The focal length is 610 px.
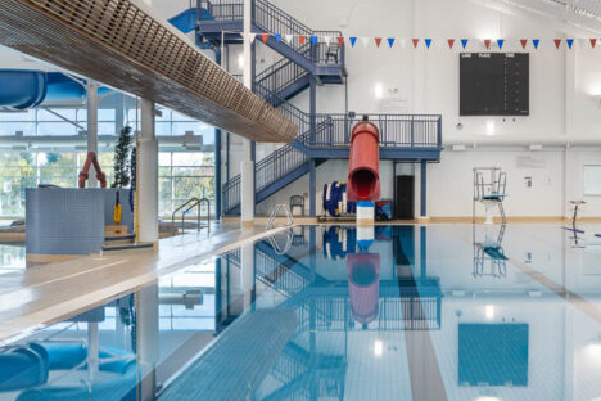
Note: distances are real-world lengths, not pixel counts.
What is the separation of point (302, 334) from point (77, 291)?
249cm

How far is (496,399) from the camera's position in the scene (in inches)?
109

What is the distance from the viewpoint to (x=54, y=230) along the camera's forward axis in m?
8.82

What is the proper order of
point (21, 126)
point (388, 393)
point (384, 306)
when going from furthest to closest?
point (21, 126), point (384, 306), point (388, 393)

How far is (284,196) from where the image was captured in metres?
17.7

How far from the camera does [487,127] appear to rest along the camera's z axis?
54.9 feet

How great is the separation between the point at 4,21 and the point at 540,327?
462 centimetres

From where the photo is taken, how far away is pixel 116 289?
5785 millimetres

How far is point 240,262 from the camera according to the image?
7880 mm

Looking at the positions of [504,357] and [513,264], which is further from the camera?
[513,264]

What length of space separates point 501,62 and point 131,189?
10.7 metres

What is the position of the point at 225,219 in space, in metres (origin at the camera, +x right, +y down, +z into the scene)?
(-1.95, 0.49, 17.07)

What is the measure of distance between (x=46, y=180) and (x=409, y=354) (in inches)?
783

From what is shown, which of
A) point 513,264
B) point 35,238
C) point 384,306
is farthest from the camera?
point 35,238

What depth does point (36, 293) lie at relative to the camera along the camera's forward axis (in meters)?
5.55

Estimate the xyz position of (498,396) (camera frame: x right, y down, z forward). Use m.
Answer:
(0.94, 0.93, 2.80)

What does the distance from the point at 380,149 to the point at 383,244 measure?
6.11 m

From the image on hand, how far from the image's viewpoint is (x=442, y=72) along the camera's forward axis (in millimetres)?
17040

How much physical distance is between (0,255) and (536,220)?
13.4 meters

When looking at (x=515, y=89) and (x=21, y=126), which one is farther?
(x=21, y=126)

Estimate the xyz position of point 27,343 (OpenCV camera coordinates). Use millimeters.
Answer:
(-1579, 842, 3910)

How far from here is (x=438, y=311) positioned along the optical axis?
4741 millimetres

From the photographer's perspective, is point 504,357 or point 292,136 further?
point 292,136
